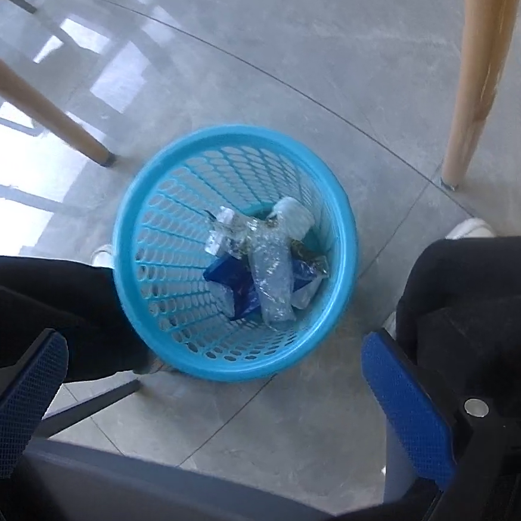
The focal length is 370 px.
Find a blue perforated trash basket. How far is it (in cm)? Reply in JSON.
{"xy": [157, 331], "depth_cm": 39.2}
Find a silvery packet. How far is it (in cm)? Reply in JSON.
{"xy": [226, 229], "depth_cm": 53.4}
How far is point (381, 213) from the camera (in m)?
0.536
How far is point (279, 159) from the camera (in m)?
0.410
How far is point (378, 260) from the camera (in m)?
0.527
